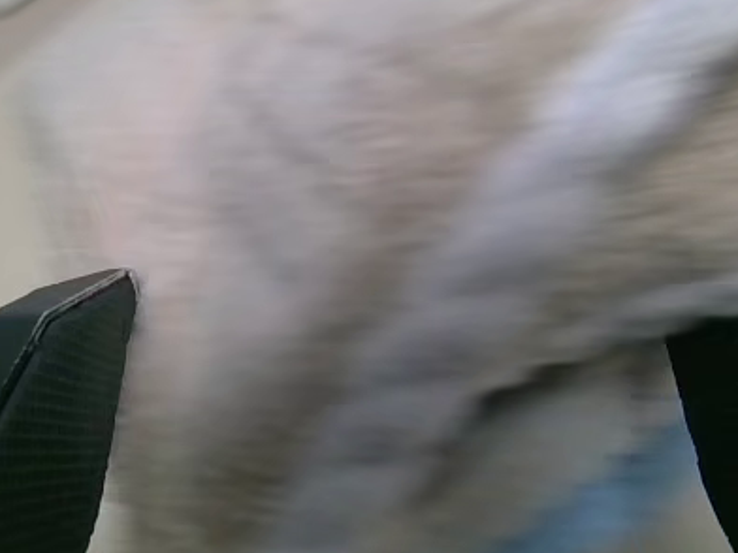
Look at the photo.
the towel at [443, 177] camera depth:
7.4 centimeters
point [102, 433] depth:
8.3 centimeters
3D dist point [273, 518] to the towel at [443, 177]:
4.2 centimeters
